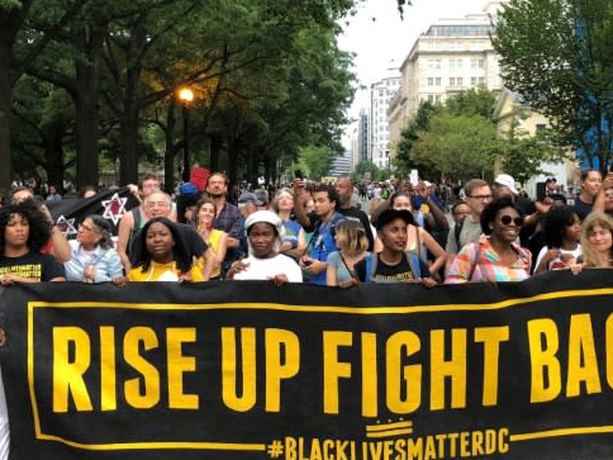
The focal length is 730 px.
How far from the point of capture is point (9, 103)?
52.2 ft

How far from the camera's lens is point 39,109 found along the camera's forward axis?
120ft

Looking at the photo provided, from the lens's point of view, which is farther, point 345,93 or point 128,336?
point 345,93

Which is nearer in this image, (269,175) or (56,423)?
(56,423)

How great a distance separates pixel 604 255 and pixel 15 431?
3.85m

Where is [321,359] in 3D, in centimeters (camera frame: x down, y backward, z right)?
(78, -450, 9)

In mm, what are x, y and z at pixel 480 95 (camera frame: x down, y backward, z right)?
(-13802, -73913, 17921)

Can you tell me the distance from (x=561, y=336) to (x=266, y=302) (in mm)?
1822

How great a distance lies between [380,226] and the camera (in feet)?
16.3

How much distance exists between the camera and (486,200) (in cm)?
690

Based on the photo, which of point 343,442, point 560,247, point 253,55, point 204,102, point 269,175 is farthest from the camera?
point 269,175

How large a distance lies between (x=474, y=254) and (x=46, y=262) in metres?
2.75

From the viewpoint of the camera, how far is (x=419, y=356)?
14.6 ft

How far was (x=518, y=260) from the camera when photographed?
473 cm

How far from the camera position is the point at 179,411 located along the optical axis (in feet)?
15.0

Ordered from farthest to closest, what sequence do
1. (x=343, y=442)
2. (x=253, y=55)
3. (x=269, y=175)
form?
(x=269, y=175) > (x=253, y=55) > (x=343, y=442)

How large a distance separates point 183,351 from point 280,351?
60cm

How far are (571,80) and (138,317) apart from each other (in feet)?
77.0

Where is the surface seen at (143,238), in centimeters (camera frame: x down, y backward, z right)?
(5, -485, -107)

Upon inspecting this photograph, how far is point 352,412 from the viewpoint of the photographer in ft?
14.6

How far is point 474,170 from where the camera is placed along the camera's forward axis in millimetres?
60473

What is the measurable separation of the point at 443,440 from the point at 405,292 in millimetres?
907

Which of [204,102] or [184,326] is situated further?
[204,102]
